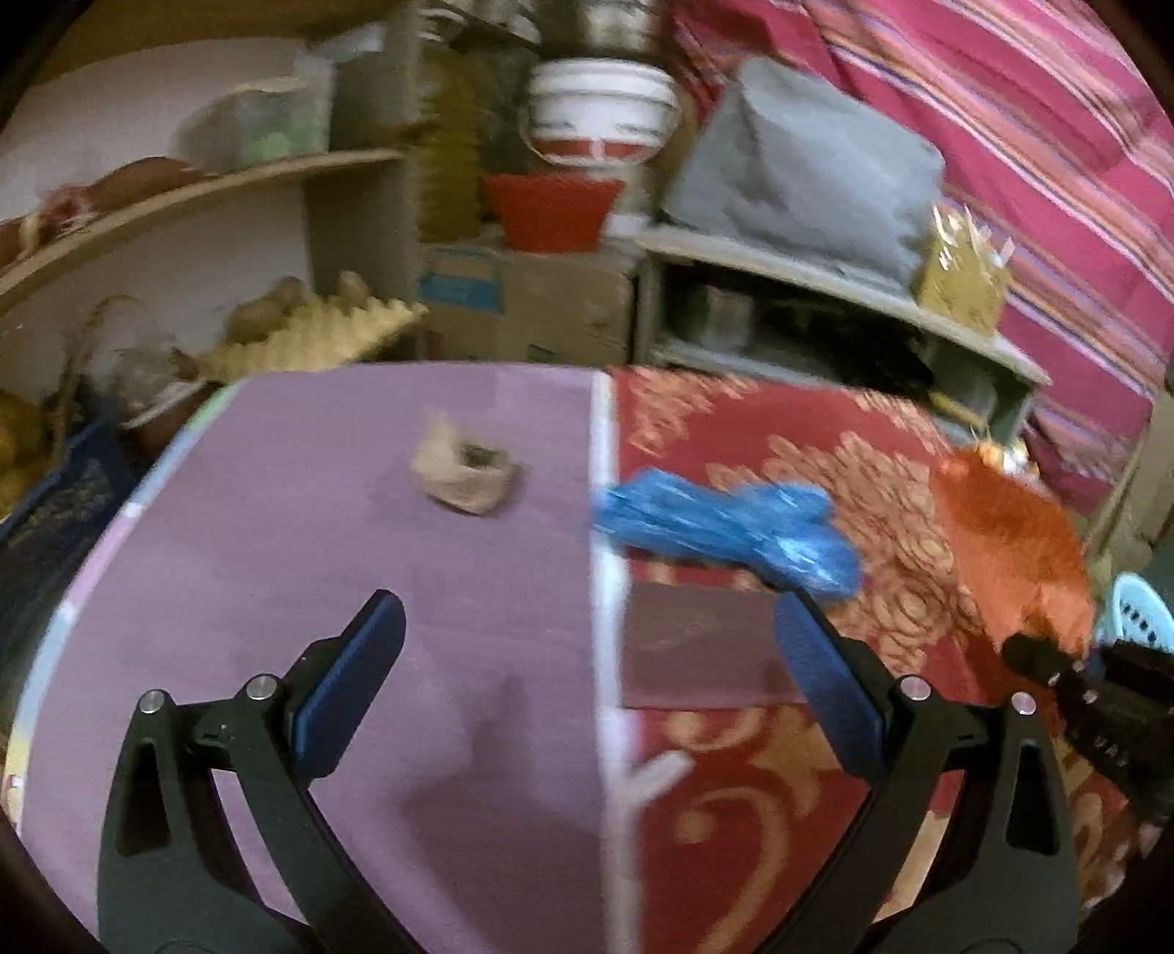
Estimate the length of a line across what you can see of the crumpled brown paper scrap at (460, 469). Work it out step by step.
True size: about 3.9 cm
Edges: (439, 502), (478, 443)
Size in the image = sqrt((478 - 439)^2 + (502 - 443)^2) = 71 px
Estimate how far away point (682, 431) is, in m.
0.31
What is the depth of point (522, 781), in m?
0.13
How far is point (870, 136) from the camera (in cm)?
48.0
